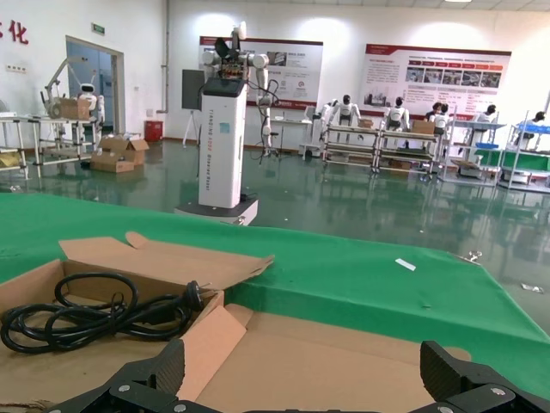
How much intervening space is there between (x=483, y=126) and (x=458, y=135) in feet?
1.273

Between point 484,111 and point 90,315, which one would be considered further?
point 484,111

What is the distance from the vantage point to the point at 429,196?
14.974 feet

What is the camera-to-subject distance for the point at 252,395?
31.6 centimetres

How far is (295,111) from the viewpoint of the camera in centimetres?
646.7

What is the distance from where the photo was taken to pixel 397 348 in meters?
0.422

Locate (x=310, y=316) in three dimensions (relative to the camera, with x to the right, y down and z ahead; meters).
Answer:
(0.049, 0.155, 0.484)

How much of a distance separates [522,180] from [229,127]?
5076 millimetres

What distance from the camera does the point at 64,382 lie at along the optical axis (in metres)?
0.332

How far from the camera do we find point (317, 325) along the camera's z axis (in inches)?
18.28

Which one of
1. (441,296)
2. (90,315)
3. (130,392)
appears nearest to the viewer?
(130,392)

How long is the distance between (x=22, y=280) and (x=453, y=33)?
22.911 ft

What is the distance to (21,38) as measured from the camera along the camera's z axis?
451.3cm

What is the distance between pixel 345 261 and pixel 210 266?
0.257 meters

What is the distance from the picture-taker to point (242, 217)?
2654 millimetres

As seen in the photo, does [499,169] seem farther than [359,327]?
Yes

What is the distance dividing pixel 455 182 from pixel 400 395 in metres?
5.835

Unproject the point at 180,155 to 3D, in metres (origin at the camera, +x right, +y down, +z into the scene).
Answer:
(-1.730, -0.951, 6.017)

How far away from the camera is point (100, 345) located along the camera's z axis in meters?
0.389

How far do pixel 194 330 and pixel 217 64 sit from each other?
2564 mm

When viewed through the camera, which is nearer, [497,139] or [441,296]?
[441,296]

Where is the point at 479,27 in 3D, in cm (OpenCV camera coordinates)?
(344.3, -307.4, 564.1)

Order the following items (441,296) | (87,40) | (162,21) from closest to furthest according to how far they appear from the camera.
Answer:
(441,296), (87,40), (162,21)
